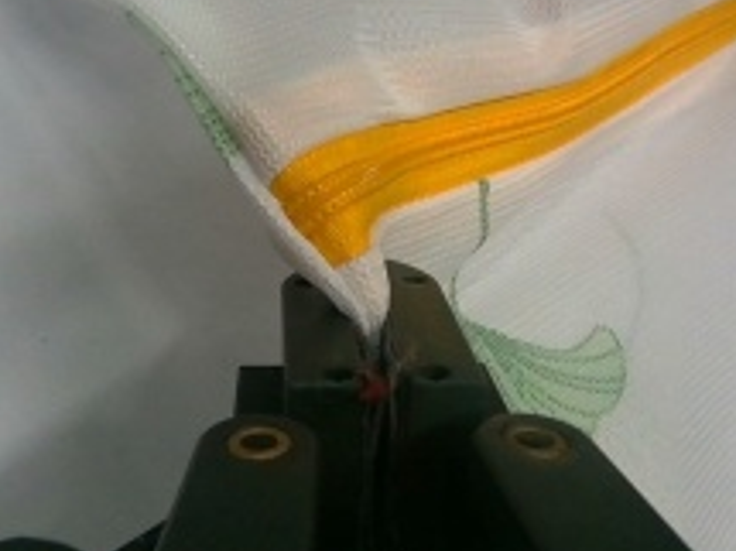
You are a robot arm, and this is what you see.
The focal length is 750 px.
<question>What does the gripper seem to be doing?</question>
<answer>Gripping the corner of a mesh pouch</answer>
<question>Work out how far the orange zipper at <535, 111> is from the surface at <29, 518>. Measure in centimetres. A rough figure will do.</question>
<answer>Approximately 13 cm</answer>
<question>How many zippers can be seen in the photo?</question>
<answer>There is one zipper.</answer>
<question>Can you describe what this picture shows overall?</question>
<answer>A dark gripper is holding the corner of a white mesh fabric item, which looks like a bag or pouch. The fabric has an orange-yellow zipper and green leaf-like prints, and a plain pale surface is visible behind it.</answer>
